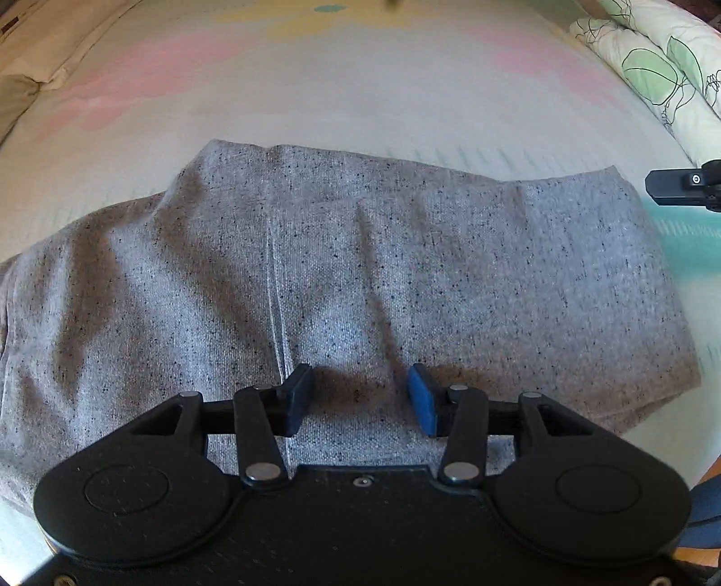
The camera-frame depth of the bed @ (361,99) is 0.26 m.
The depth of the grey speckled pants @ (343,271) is 0.16 m.
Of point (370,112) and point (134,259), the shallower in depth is point (134,259).
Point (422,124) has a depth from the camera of 0.25 m.
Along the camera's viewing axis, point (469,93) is 0.29 m out.
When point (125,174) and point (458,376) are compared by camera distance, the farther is point (125,174).
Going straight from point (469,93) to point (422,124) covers 0.09 m.
